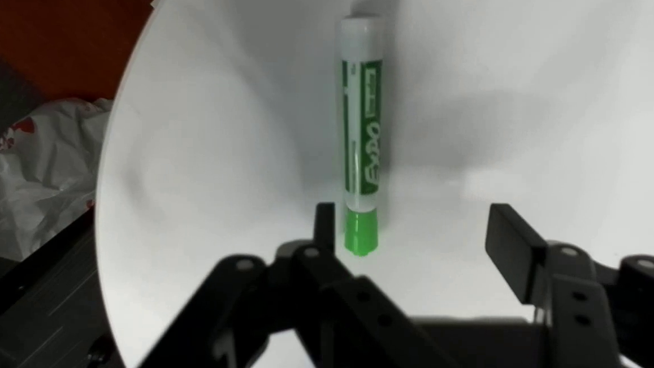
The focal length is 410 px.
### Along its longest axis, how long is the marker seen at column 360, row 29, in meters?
0.122 m

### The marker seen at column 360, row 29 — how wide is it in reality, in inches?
0.7 in

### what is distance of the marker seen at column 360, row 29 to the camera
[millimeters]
180 mm

